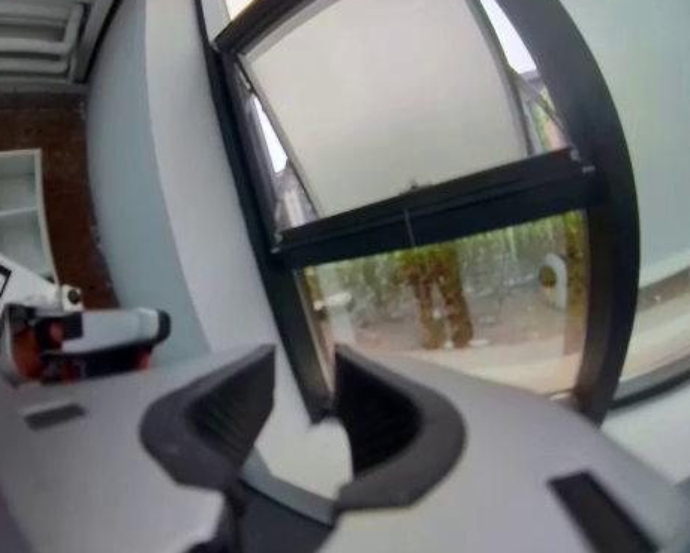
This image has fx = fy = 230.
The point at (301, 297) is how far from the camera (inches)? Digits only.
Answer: 32.6
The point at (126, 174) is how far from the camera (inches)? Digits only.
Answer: 19.1
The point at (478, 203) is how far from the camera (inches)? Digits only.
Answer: 17.3
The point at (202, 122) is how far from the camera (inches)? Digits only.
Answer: 20.0
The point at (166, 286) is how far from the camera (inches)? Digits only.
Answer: 20.5
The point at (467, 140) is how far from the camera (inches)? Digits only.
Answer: 24.9
